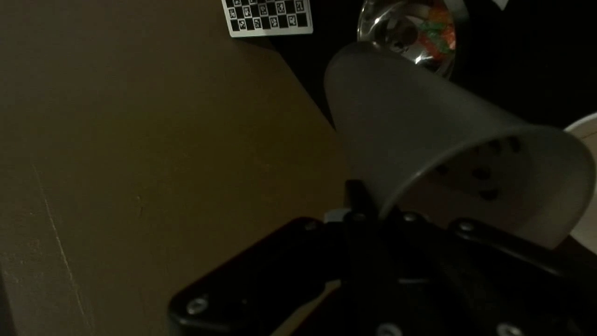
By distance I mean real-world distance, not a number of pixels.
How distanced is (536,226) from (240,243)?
0.37 m

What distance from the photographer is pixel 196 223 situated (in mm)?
469

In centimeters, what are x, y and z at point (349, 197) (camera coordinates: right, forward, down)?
(2.1, 15.2, 1.3)

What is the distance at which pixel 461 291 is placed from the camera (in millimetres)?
83

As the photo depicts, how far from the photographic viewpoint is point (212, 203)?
48.9 centimetres

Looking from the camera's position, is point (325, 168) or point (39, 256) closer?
point (39, 256)

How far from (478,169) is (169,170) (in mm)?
417

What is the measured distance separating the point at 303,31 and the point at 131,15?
321mm

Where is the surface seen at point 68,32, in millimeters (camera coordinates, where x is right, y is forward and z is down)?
(-374, 550, -219)

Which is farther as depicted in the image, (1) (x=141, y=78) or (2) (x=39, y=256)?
(1) (x=141, y=78)

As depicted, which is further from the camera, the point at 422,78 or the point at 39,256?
the point at 39,256

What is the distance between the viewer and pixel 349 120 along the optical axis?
18.9 cm

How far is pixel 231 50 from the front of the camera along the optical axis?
0.64m

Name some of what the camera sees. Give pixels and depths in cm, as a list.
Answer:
- grey cup [436,123]: 13.8 cm

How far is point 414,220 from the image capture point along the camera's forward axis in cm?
12.7

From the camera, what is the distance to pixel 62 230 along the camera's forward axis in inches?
16.35

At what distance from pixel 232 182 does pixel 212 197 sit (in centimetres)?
3.7

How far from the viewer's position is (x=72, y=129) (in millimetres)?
479
